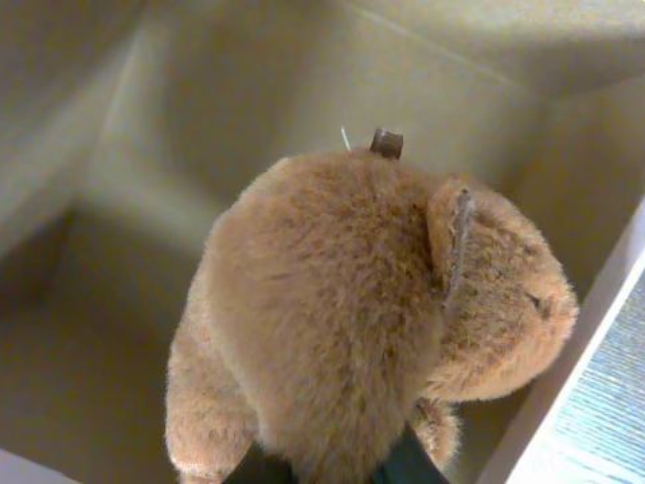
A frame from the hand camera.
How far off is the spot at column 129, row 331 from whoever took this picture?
220 millimeters
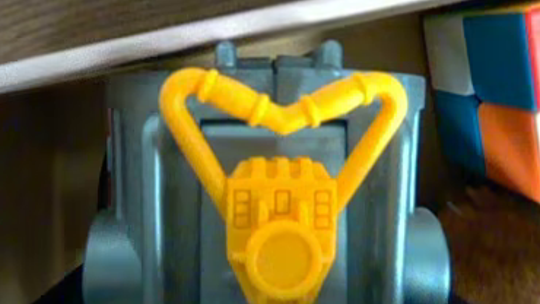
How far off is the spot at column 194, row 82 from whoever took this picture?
65 millimeters
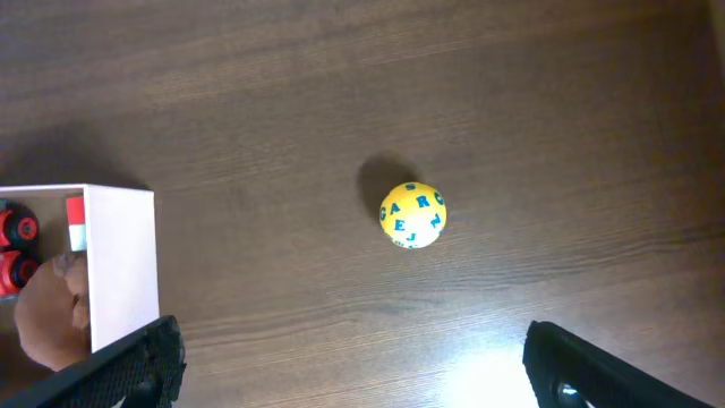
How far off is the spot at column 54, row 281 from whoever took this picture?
326 millimeters
